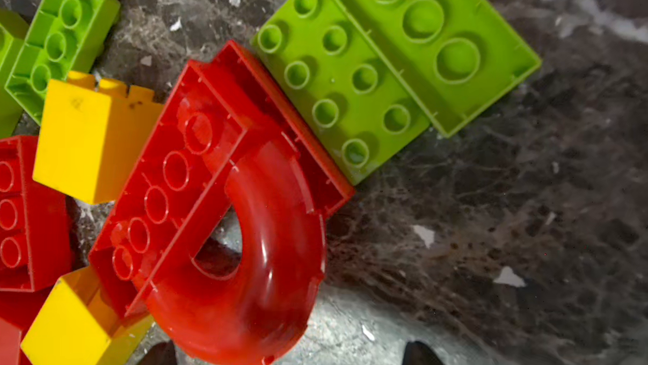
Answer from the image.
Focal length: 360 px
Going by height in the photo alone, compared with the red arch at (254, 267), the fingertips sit lower.
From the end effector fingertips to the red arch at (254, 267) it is 2.6 centimetres.
